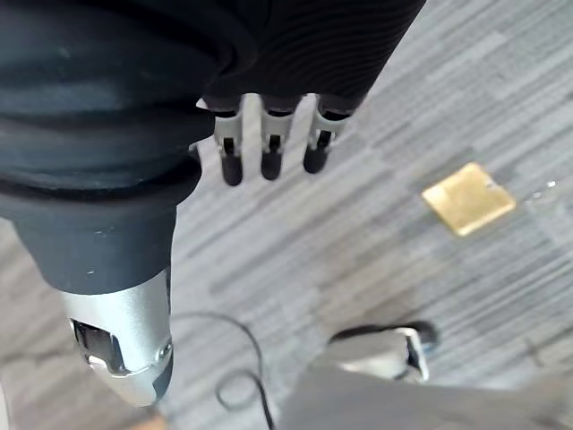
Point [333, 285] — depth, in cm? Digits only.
57.8
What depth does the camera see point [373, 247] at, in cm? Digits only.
56.6
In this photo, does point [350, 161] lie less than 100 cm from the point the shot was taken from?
Yes.
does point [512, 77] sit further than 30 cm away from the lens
Yes.
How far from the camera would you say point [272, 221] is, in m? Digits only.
0.666
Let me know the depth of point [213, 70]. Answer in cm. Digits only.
4.3
